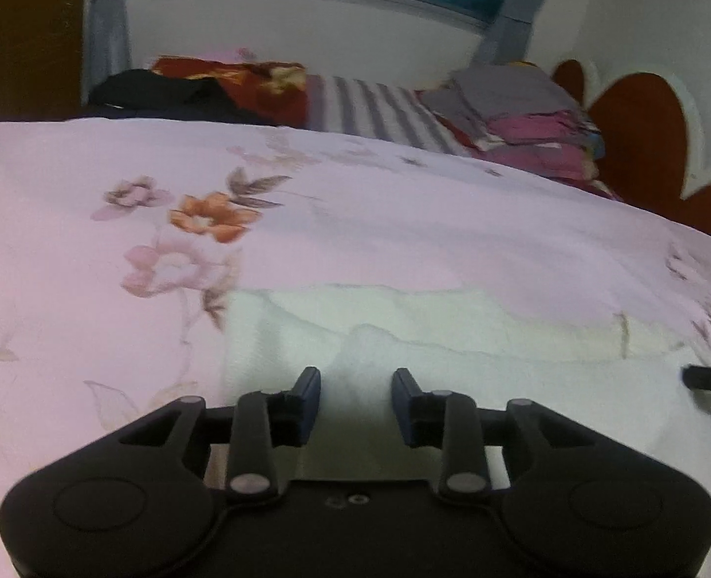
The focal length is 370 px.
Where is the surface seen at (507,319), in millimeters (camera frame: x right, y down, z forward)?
(97, 19, 219)

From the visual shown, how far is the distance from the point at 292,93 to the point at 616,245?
2.958 feet

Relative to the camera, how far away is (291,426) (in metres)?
0.103

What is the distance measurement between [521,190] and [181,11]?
1.697m

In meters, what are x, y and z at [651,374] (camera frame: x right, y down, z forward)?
(0.232, 0.067, 0.212)

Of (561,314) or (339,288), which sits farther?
(561,314)

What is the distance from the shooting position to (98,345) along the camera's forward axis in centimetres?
14.5

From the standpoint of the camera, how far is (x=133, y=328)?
6.16 inches

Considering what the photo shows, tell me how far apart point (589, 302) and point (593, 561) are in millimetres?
272

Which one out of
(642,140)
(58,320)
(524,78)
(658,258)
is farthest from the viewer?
(524,78)

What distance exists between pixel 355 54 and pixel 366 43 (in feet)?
0.258

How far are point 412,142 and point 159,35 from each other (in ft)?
4.256

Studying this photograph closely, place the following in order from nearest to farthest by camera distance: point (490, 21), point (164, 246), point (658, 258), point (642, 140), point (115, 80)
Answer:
point (164, 246), point (658, 258), point (115, 80), point (642, 140), point (490, 21)

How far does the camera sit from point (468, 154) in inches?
44.00

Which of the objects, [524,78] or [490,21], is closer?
[524,78]

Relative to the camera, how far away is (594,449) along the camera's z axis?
0.204 feet

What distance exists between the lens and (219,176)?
0.252 meters

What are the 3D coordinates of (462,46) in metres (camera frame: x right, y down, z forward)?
(0.526, -1.203, 1.471)

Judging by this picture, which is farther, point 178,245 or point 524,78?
point 524,78

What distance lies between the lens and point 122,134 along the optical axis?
0.276 metres

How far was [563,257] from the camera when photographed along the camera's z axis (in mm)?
289

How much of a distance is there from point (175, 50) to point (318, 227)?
5.581 ft

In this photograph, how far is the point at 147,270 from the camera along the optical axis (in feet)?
0.589
